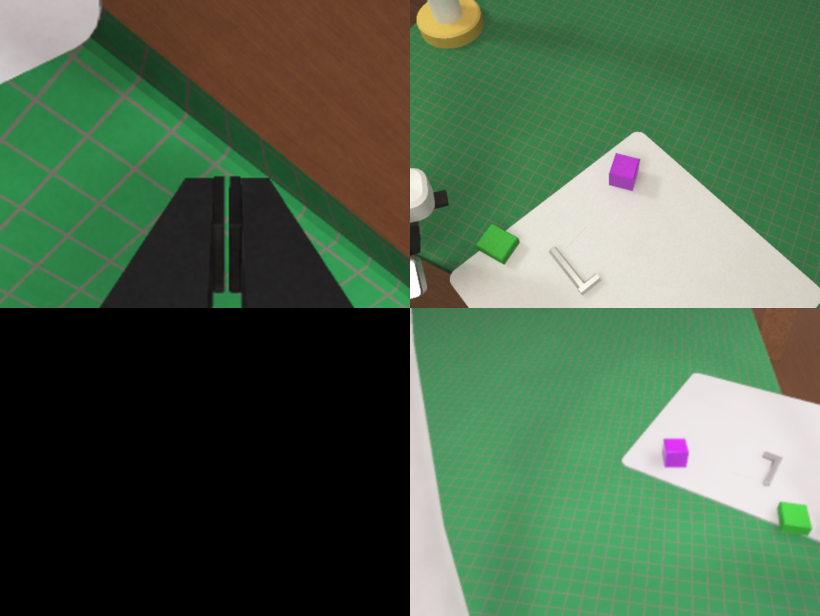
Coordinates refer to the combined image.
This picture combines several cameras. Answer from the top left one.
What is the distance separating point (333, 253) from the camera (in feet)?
0.488

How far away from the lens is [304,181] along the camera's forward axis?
0.156 meters

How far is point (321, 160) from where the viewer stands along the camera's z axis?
0.995m

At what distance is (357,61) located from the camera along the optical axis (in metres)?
0.878
